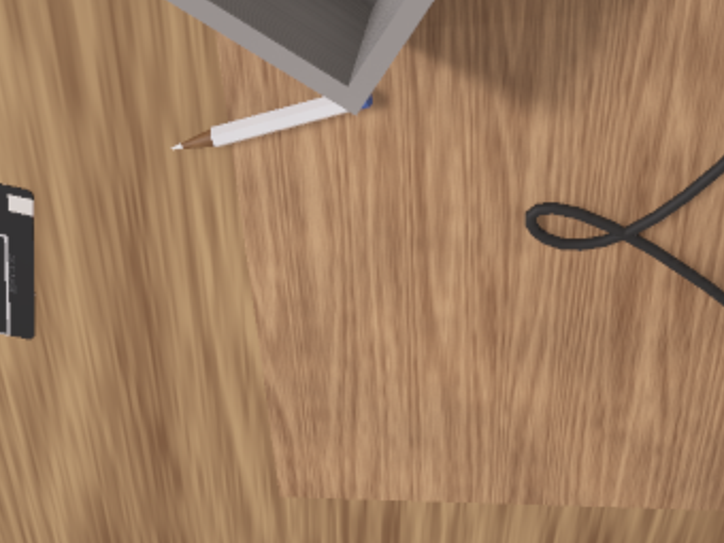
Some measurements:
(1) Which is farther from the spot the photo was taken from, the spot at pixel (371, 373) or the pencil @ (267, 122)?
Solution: spot at pixel (371, 373)
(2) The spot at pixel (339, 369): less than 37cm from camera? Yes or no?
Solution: No
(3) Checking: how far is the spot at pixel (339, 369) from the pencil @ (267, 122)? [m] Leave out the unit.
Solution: 0.138
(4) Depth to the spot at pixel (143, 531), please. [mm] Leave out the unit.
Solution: 565
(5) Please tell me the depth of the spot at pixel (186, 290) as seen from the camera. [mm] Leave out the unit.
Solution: 463
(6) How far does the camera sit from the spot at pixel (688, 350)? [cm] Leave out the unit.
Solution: 44.9
